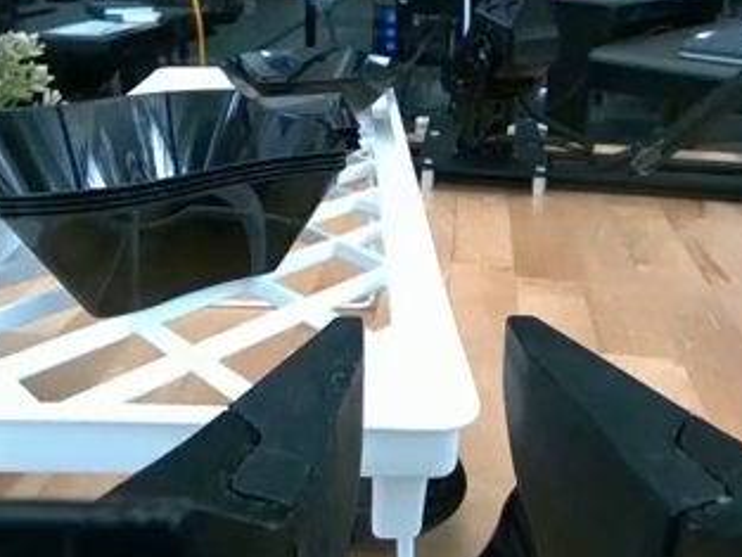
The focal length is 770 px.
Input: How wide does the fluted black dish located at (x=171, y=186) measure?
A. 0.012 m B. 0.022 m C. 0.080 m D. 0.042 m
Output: C
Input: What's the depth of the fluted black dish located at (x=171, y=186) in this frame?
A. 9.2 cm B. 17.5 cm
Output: B
